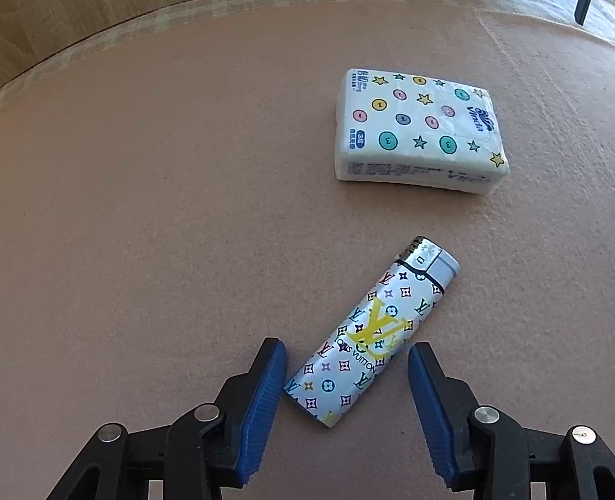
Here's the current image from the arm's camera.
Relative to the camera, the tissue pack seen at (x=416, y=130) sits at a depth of 126mm.
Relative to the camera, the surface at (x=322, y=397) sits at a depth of 111mm.
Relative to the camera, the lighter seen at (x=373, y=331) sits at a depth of 117mm.
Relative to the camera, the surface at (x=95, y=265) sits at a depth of 141mm.
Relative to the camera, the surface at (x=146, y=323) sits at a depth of 131mm.
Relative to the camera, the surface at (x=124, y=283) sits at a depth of 138mm.
